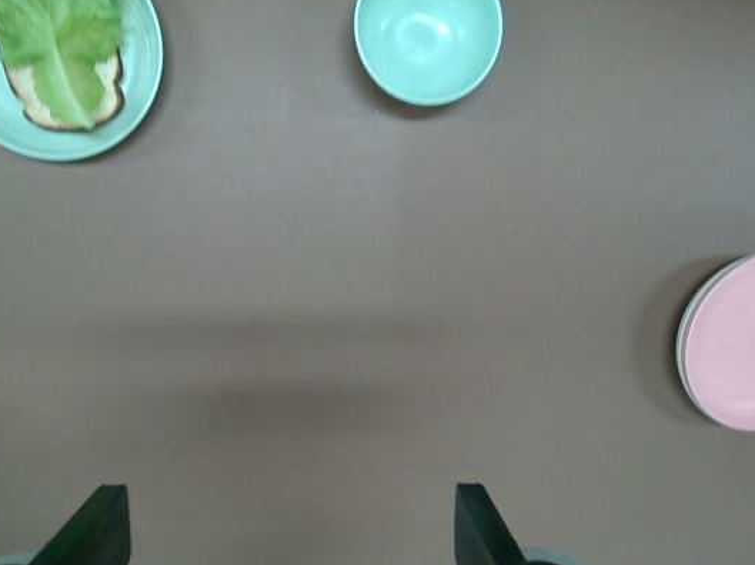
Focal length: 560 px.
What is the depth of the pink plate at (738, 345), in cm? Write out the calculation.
Physical size ~ 17.9 cm
Opposite edges: (727, 266), (727, 427)
Size in pixels = 427 - 266 = 161 px
Distance from the camera = focal length * physical size / size in pixels = 560 * 17.9 / 161 = 62.3 cm
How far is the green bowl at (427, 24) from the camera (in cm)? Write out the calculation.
Physical size ~ 13.6 cm
Opposite edges: (353, 25), (503, 25)
Size in pixels = 503 - 353 = 150 px
Distance from the camera = focal length * physical size / size in pixels = 560 * 13.6 / 150 = 50.8 cm
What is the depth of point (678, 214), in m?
0.584
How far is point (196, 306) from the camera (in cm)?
56.2
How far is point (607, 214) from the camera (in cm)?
57.9
